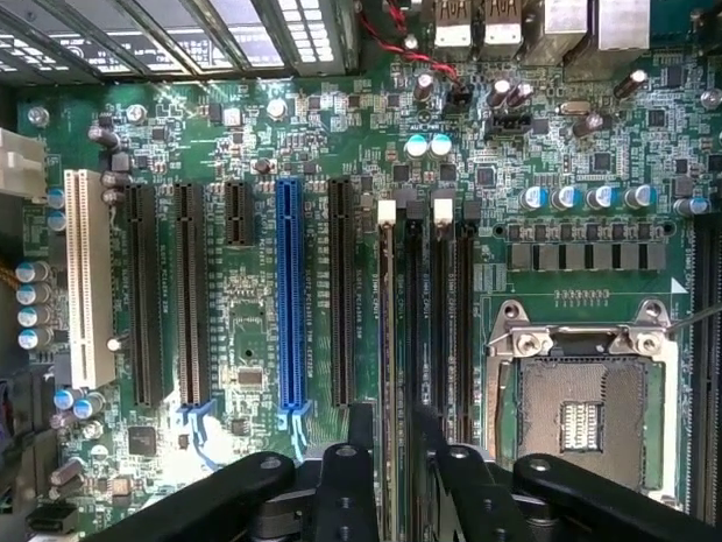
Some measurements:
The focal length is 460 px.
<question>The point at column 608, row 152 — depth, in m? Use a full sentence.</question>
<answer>Looking through the camera, the point at column 608, row 152 is about 0.182m away.</answer>
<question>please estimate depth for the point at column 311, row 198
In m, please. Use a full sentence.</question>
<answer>As far as I can tell, the point at column 311, row 198 is 0.187m from the camera.</answer>
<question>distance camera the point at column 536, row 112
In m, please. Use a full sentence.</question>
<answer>From where the picture was taken, the point at column 536, row 112 is about 0.182m away.</answer>
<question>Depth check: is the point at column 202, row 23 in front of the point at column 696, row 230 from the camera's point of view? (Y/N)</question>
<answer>Y.</answer>
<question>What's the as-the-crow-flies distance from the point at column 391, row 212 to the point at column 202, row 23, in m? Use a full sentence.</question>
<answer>Measured in 3D, the distance from the point at column 391, row 212 to the point at column 202, row 23 is 0.087m.</answer>
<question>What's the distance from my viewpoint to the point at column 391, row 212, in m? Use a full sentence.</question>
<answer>From the lens, the point at column 391, row 212 is about 0.168m away.</answer>
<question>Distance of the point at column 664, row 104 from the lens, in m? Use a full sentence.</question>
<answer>The point at column 664, row 104 is at a depth of 0.180m.</answer>
